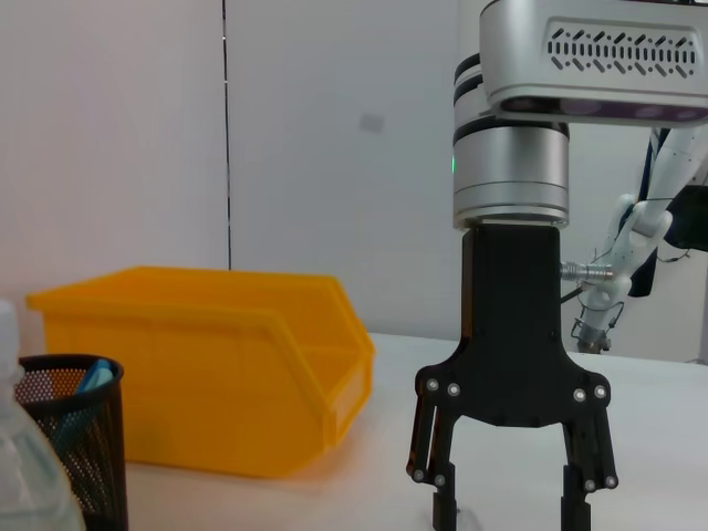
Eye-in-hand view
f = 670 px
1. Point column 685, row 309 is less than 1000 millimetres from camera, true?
no
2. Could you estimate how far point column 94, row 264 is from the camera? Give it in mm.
~656 millimetres
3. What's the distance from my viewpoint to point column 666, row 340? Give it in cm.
~231.8 centimetres
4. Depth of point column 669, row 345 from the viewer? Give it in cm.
~231.8 centimetres
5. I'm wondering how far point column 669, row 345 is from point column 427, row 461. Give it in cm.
~230.8 centimetres
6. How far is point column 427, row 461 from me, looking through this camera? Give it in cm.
~27.9 centimetres
